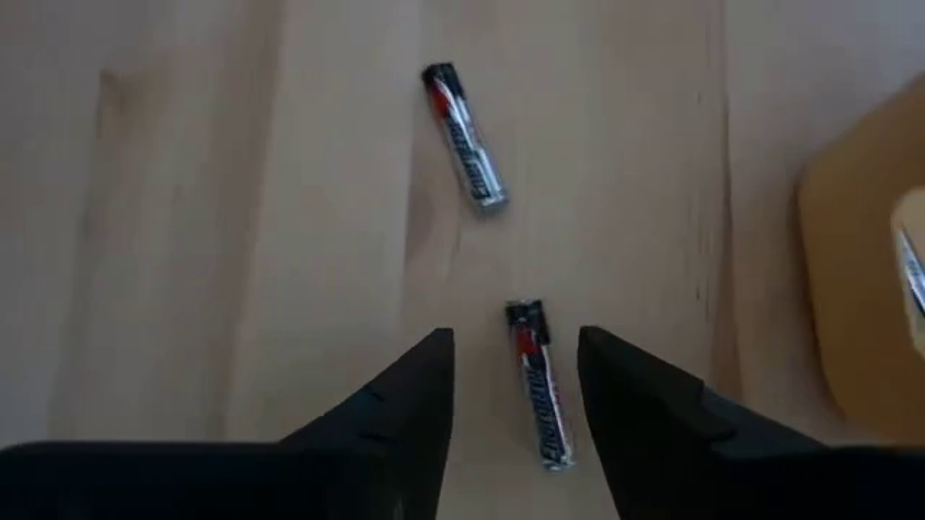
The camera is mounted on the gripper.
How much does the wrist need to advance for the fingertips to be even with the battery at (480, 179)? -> 0.031 m
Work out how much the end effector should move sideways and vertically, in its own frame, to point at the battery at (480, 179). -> left 0.007 m, up 0.032 m
